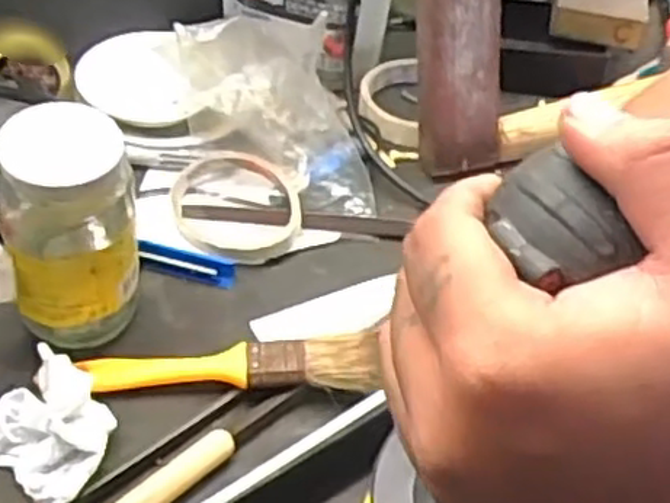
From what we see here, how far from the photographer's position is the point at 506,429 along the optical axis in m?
0.210

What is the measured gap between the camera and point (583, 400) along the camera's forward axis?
8.03 inches

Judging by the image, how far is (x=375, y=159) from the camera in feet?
2.136

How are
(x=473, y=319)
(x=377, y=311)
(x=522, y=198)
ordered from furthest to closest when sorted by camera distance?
(x=377, y=311) → (x=522, y=198) → (x=473, y=319)

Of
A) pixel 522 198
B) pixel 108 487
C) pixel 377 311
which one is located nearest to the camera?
pixel 522 198

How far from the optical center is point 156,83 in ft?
2.235

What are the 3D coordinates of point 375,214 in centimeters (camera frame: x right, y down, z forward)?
(2.8, -2.5, 61.2)

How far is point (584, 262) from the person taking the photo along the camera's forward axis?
0.748 ft

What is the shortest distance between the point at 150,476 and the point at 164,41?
1.162 feet

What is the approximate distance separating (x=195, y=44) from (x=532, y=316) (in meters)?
0.454

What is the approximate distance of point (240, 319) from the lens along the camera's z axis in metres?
0.568

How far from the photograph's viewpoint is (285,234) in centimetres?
59.4

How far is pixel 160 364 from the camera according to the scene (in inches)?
20.00

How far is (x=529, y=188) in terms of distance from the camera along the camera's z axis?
0.242m

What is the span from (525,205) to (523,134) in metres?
0.428

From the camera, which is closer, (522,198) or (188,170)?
(522,198)

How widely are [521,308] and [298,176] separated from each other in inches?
16.06

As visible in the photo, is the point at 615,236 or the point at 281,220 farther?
the point at 281,220

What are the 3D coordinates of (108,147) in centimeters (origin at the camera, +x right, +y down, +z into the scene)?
(-11.2, -5.1, 44.3)

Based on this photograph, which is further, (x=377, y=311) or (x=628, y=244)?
(x=377, y=311)

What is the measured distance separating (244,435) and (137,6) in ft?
1.160

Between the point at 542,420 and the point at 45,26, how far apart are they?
21.10 inches

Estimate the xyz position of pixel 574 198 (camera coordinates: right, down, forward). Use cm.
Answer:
(6.2, -1.4, 23.3)
